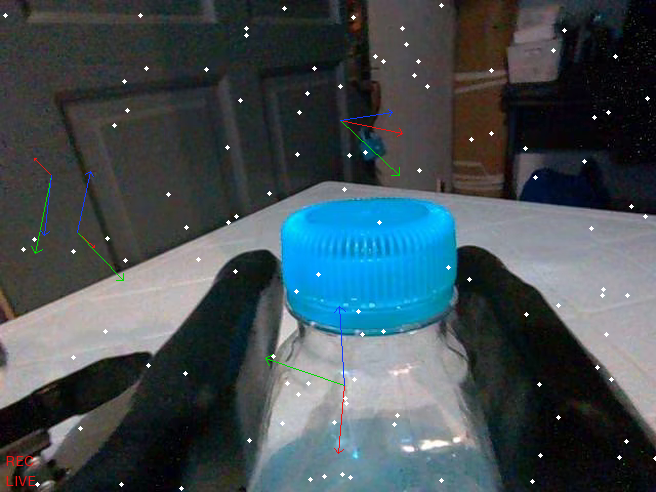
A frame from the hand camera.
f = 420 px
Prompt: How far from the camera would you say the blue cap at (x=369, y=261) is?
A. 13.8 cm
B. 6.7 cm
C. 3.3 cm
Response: B

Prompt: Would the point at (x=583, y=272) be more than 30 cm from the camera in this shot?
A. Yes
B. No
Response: A

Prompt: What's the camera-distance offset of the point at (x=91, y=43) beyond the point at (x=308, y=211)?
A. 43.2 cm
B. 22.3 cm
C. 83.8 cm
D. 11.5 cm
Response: A

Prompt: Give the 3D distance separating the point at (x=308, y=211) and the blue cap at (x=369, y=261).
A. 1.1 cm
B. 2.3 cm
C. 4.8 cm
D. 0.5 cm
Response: B

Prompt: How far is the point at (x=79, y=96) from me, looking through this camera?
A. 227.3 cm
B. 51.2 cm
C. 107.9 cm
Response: B

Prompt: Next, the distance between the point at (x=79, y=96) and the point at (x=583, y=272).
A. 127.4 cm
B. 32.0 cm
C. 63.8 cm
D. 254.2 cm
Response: C

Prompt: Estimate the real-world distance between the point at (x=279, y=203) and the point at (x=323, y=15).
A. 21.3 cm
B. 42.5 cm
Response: B

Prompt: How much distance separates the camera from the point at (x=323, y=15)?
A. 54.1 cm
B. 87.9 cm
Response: B

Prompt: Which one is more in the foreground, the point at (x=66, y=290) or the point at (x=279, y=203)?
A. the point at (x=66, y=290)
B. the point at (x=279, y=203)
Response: A

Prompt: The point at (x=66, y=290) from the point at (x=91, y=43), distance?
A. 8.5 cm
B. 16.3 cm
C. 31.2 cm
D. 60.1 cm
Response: C

